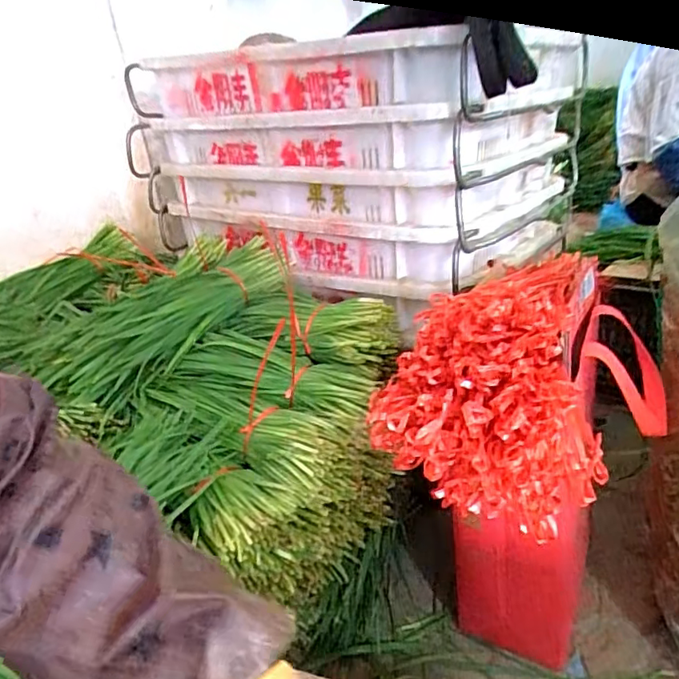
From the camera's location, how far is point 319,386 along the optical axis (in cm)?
64.1

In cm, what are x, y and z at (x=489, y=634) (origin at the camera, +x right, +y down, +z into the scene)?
(19.0, 37.4, 66.9)

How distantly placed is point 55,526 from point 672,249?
647mm

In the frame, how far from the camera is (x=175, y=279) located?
2.587 ft

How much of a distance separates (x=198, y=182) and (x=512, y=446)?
2.258 ft

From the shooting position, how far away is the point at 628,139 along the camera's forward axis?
4.534 feet

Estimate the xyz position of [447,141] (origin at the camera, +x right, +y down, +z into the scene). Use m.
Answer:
(0.149, -0.274, 0.728)

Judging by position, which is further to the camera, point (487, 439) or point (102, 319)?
point (102, 319)

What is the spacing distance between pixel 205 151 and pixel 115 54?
0.25 meters

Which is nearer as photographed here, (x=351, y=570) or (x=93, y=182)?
(x=351, y=570)

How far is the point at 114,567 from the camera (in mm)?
260

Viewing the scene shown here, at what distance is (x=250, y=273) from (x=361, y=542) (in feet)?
1.35

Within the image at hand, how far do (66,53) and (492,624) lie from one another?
1.15m

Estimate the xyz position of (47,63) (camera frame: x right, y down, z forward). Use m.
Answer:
(-0.534, -0.505, 0.965)

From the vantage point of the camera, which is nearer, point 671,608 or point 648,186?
point 671,608

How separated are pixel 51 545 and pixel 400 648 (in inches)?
22.29

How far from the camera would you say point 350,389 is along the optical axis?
0.63 metres

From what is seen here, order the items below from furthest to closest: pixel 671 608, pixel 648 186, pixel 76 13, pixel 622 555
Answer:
pixel 648 186
pixel 76 13
pixel 622 555
pixel 671 608

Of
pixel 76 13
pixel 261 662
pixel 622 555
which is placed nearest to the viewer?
pixel 261 662

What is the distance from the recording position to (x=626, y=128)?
4.498 ft

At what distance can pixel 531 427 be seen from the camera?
0.42m

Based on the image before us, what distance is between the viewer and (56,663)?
23.7cm

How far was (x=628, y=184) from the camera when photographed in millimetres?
1406
